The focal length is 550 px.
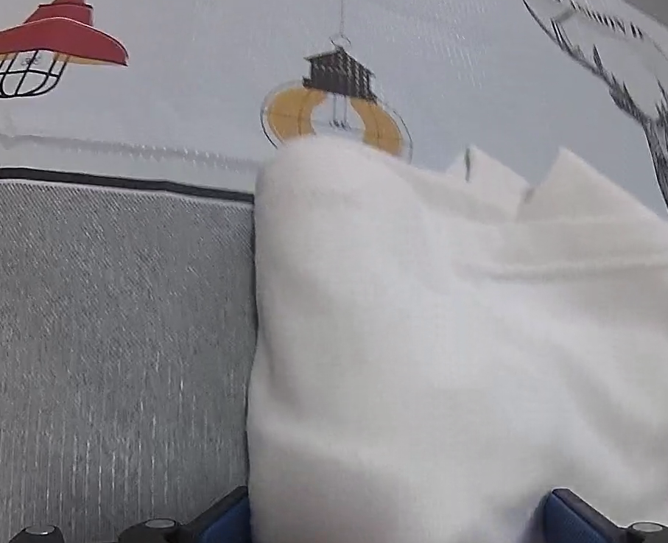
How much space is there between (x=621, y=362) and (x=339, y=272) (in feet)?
0.327

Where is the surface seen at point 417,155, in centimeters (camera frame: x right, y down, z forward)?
(3.5, -5.1, 23.4)

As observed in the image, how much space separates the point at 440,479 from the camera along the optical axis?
0.400ft

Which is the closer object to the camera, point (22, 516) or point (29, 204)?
point (22, 516)

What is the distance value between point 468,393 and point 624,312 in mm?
77

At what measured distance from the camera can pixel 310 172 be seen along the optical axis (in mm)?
154

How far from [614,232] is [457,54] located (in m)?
0.149

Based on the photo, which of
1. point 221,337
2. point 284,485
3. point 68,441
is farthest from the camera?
point 221,337

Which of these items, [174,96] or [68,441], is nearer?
[68,441]

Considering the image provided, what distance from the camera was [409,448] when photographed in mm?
125

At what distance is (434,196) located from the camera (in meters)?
0.181

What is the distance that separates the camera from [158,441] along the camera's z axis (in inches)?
5.83

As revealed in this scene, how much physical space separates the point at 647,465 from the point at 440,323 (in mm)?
90

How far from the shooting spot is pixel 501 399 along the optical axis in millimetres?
141

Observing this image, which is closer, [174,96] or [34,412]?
[34,412]

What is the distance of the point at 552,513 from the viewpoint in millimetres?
121

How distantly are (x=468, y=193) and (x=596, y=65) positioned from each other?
0.760ft

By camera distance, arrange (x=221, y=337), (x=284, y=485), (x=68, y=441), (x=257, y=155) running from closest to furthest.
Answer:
(x=284, y=485), (x=68, y=441), (x=221, y=337), (x=257, y=155)

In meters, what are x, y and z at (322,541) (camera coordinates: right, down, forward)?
(-0.004, 0.059, 0.111)

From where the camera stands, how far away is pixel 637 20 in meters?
0.414

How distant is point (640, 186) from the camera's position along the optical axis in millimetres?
287

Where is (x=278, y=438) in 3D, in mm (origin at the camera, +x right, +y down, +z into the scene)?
(-14, 39, 127)

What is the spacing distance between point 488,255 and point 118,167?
0.133m
